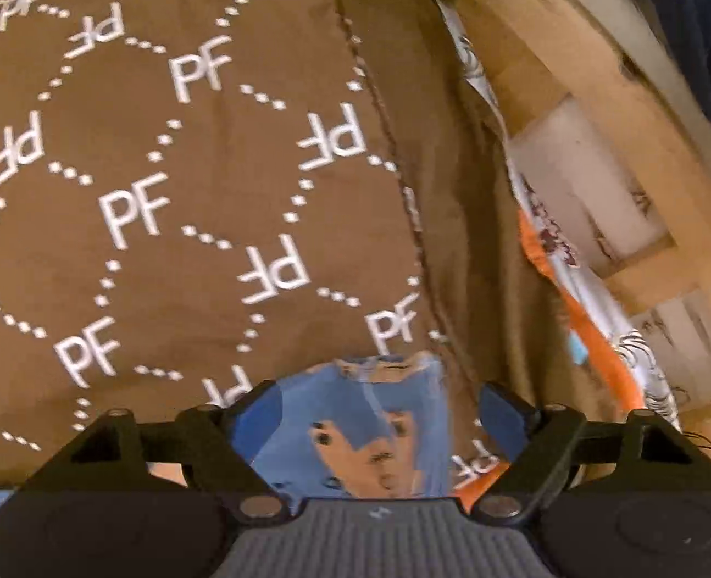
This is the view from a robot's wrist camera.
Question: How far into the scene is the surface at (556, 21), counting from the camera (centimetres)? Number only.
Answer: 22.8

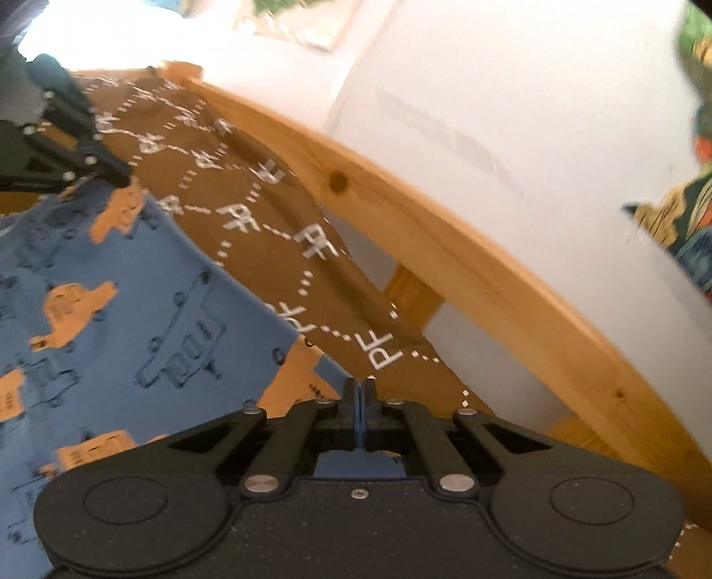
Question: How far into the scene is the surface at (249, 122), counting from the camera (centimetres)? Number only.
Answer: 35.5

